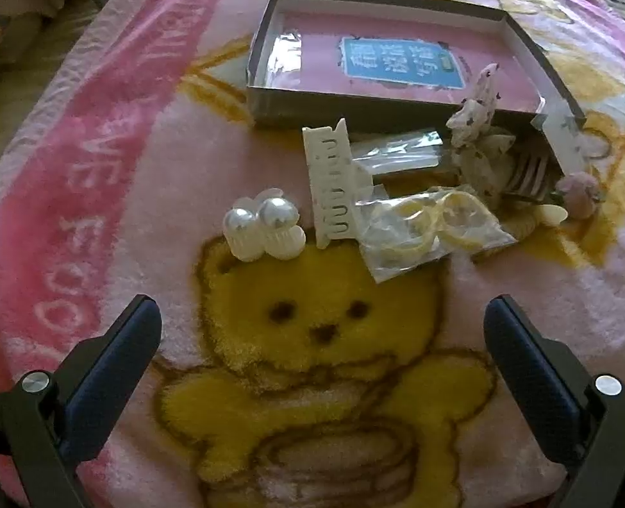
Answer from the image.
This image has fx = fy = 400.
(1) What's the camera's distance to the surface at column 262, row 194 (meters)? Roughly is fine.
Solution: 0.26
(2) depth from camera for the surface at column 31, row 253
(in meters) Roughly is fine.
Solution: 0.23
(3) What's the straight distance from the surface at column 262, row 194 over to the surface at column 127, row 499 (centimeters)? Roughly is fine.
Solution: 21
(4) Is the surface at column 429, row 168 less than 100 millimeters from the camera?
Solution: No
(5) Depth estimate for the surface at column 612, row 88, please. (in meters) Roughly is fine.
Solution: 0.38
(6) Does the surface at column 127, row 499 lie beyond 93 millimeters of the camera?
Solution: Yes
